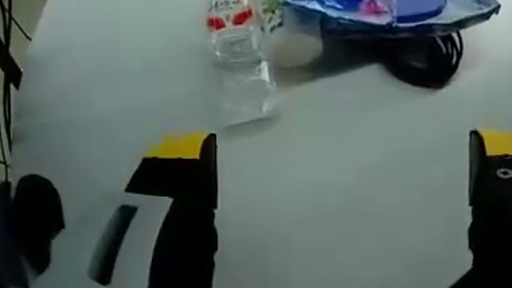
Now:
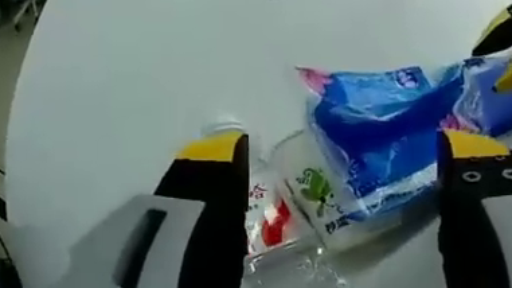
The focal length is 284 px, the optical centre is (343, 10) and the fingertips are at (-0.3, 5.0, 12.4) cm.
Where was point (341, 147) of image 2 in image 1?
out of view
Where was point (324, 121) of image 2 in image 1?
out of view
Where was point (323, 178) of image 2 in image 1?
[277, 0]
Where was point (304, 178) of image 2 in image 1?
[266, 1]
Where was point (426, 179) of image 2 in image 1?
[339, 15]
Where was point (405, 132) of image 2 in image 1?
out of view
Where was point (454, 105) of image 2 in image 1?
out of view
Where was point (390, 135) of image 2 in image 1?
out of view
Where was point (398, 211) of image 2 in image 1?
[318, 25]
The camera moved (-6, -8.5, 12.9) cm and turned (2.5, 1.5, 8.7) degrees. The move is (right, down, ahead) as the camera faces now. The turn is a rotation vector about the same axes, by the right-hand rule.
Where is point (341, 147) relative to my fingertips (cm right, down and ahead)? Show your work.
Match in image 1: out of view, so can't triangulate
Depth ≈ 13.3 cm
Right of the camera ≈ -0.1 cm
Down from the camera ≈ 6.9 cm
Offset = (right, down, depth) - fingertips = (-0.1, 6.9, 13.3) - (-0.3, 5.0, 12.4) = (0.2, 1.9, 0.9) cm
If I closed now, would that point be between the fingertips? no
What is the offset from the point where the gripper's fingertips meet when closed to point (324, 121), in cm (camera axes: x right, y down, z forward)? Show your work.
Match in image 1: out of view, so can't triangulate
Depth ≈ 13.3 cm
Right of the camera ≈ -0.9 cm
Down from the camera ≈ 5.5 cm
Offset = (right, down, depth) - fingertips = (-0.9, 5.5, 13.3) - (-0.3, 5.0, 12.4) = (-0.6, 0.5, 0.9) cm
If I closed now, would that point be between the fingertips? maybe
